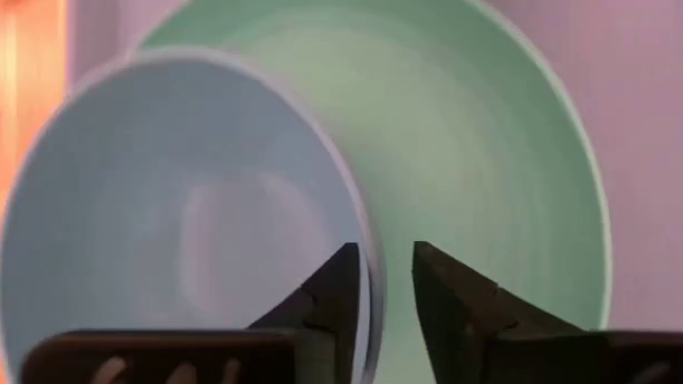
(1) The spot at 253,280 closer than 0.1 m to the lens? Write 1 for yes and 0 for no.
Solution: 0
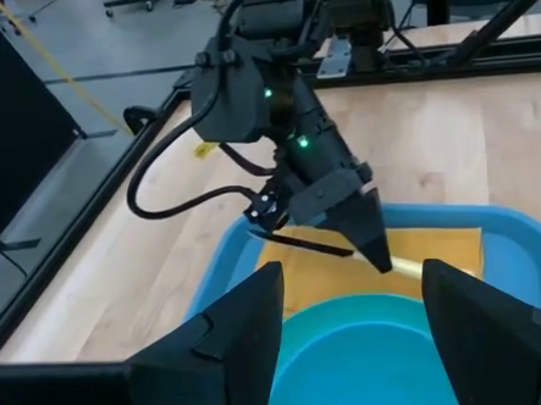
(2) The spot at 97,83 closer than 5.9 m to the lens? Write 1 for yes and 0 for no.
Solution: 1
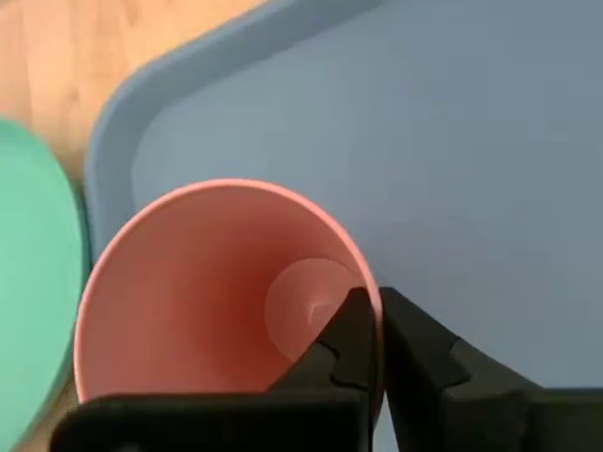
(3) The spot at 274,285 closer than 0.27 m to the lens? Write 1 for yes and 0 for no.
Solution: 1
